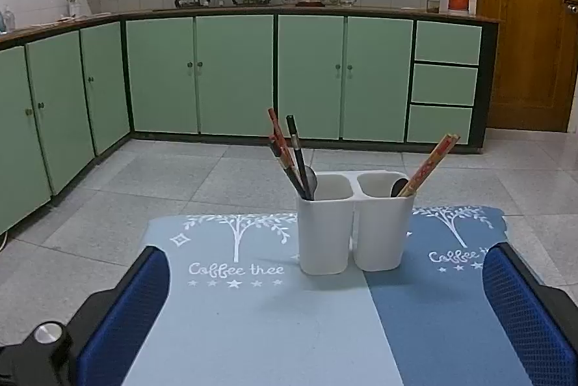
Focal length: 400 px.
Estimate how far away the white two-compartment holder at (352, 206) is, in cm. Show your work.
Physical size ≈ 14.3 cm
Opposite edges: (298, 223), (409, 221)
Size in pixels = √((409 - 298)² + (223 - 221)²) = 111 px
Distance from the camera = focal length · physical size / size in pixels = 400 · 14.3 / 111 = 51.5 cm
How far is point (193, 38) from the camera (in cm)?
211.0
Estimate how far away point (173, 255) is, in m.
0.534
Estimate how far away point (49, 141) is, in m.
1.472
